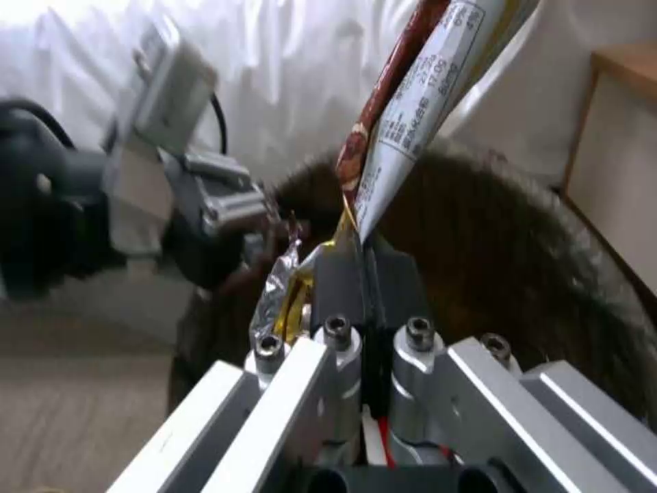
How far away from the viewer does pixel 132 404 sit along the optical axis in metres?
0.669

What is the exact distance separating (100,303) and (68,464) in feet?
0.851

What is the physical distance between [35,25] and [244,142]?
33.9cm

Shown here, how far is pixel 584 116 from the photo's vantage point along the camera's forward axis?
464 millimetres

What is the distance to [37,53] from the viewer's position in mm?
490

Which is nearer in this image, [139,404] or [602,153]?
[602,153]

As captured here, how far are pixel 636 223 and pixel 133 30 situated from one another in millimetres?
666

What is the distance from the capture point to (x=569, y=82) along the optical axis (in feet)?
1.521

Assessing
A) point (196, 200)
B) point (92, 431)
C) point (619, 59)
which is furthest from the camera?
point (92, 431)

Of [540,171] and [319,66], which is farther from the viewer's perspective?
[540,171]

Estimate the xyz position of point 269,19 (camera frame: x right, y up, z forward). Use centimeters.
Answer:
(-7.5, 21.4, 42.0)

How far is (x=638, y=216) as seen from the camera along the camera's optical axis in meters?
0.383

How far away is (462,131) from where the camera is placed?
1.597 feet

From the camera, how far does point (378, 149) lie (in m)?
0.131

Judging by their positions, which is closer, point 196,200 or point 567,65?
point 196,200

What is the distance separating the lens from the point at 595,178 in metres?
0.451

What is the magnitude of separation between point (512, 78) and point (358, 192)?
437mm

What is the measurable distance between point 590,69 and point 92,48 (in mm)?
697

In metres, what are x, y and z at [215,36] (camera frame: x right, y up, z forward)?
(-0.148, 0.203, 0.430)

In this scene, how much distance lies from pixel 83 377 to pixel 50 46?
1.711 ft

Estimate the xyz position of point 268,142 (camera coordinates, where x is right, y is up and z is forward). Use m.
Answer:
(-0.083, 0.105, 0.458)

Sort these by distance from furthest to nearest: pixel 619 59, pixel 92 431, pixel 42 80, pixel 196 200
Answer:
pixel 92 431, pixel 42 80, pixel 619 59, pixel 196 200

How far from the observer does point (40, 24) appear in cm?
48.2
